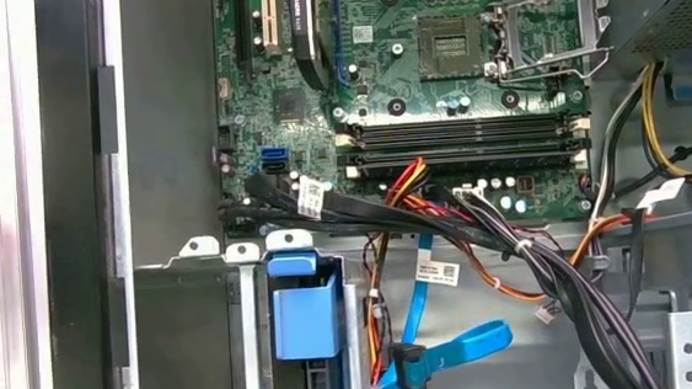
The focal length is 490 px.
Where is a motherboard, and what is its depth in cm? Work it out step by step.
Position in the image: (361, 65)
Opposite edges: (218, 89), (585, 89)
Size in the image = 585 - 218 = 367 px
Actual size ≈ 24.2 cm
Depth = focal length * actual size / size in the image = 490 * 24.2 / 367 = 32.3 cm
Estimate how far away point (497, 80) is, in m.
0.320
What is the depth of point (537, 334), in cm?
33.2
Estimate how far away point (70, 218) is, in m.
0.167
